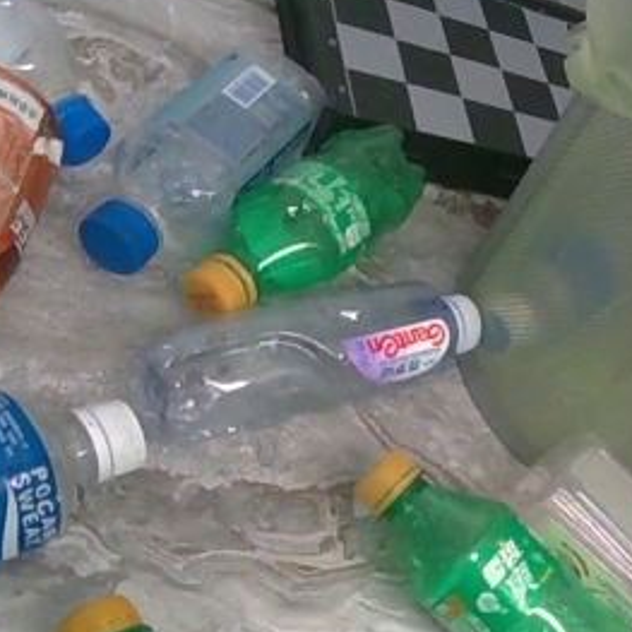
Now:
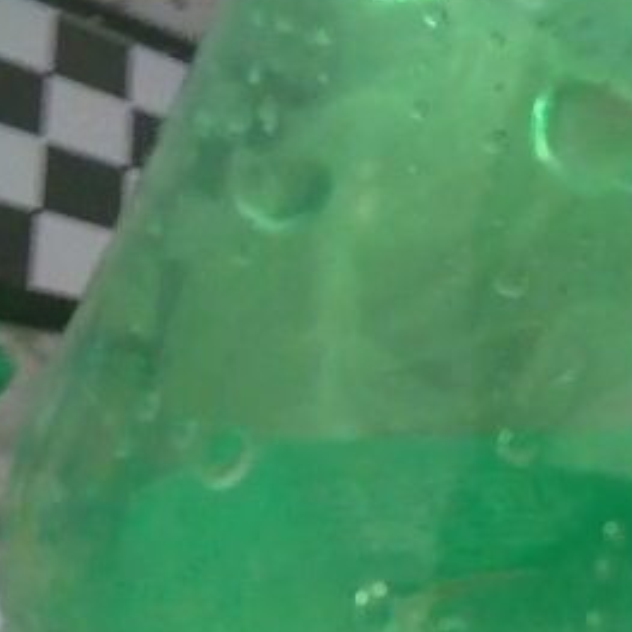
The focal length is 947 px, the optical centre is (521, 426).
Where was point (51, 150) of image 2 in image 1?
[401, 45]
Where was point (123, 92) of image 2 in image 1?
[431, 7]
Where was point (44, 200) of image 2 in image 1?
[407, 77]
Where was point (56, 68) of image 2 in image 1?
out of view
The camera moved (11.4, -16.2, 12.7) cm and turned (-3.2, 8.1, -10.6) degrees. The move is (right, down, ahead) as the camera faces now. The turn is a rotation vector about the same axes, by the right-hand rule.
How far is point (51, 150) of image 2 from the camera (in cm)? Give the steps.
Same point in image 1: (401, 45)
Lens distortion: small
Without the rotation = (401, 45) rotated by (3.2, -8.1, 10.6) degrees = (339, -57)
Disparity in x = 339 − 51 = 288 px
Pixels from centre = 339 − 521 = -182 px
Depth = (focal length × move right − pixels from centre × move ahead) / disparity = (947 × 11.4 − (-182) × 12.7) / 288 = (10795.8 − (-2311.4)) / 288 = 13107.2 / 288 = 45.5 cm
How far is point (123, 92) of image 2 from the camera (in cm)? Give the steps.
Same point in image 1: (431, 7)
Lens distortion: small
Without the rotation = (431, 7) rotated by (3.2, -8.1, 10.6) degrees = (378, -89)
Disparity in x = 378 − 123 = 255 px
Pixels from centre = 378 − 521 = -143 px
Depth = (focal length × move right − pixels from centre × move ahead) / disparity = (947 × 11.4 − (-143) × 12.7) / 255 = (10795.8 − (-1816.1)) / 255 = 12611.9 / 255 = 49.5 cm
